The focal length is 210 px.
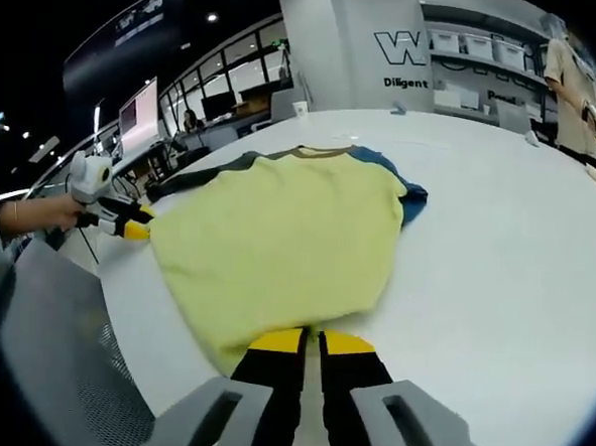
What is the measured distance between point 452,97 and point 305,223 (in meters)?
2.103

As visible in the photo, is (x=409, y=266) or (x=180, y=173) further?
(x=180, y=173)

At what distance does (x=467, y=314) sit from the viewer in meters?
0.103

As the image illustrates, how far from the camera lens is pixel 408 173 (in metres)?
0.284

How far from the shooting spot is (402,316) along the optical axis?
4.76 inches

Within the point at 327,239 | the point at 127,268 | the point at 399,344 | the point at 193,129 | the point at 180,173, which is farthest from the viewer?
the point at 193,129

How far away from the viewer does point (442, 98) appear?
4.348ft

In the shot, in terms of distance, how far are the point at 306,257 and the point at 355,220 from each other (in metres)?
0.062

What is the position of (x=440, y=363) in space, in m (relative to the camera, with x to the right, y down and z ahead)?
(0.085, 0.084, 0.085)

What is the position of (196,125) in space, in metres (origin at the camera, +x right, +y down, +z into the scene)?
(-1.756, -1.695, 3.094)

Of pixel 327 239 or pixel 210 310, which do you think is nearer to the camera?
pixel 210 310

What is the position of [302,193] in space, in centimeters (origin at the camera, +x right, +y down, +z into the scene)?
(0.5, -3.7, 27.2)

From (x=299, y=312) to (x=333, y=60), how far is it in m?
2.722

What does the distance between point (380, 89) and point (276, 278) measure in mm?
2781

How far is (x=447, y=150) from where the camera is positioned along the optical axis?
347 mm

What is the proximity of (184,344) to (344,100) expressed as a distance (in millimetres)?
2685

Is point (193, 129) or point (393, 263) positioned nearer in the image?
point (393, 263)

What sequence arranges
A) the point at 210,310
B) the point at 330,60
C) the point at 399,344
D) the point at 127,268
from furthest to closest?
the point at 330,60 > the point at 127,268 > the point at 210,310 > the point at 399,344

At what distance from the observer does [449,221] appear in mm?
183

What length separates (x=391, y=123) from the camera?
595 mm

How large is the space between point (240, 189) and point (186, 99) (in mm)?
6234

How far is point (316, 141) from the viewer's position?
0.515 m

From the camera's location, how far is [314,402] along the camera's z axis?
0.288 feet
